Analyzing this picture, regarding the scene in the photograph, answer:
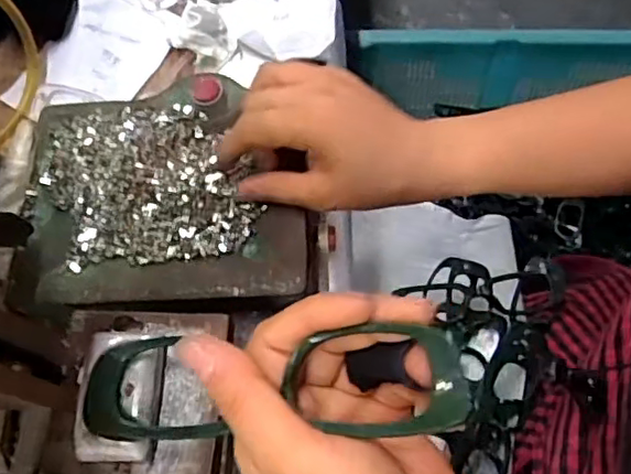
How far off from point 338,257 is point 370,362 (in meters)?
0.255

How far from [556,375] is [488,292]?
234 mm

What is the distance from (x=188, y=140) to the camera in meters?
0.471

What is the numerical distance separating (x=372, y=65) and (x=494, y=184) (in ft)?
3.495

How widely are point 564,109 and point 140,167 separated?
0.954 ft

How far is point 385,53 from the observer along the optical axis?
1.397 metres

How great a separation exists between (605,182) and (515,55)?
3.250 ft

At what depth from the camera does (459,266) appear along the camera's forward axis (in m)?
0.623

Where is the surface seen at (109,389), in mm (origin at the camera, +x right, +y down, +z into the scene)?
(-84, 63, 268)

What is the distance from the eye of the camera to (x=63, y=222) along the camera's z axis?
1.524ft

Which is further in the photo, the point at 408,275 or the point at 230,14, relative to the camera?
the point at 408,275

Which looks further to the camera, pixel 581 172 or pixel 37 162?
pixel 37 162

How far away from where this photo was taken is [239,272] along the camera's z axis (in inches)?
16.79

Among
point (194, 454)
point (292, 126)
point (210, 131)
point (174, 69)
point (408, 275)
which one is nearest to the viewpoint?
point (194, 454)

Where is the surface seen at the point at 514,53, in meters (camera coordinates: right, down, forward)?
(0.402, -0.370, 1.319)

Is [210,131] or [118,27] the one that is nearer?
[210,131]

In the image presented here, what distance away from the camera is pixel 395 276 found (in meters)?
0.696

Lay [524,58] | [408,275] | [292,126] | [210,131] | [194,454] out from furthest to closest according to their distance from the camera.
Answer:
[524,58]
[408,275]
[210,131]
[292,126]
[194,454]

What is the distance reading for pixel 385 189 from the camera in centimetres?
41.2

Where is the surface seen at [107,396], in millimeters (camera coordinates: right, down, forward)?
(-85, 65, 267)

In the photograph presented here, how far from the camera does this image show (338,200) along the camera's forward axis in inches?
16.26

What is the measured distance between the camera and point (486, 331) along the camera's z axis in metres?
0.592

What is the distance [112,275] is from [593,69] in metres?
1.262
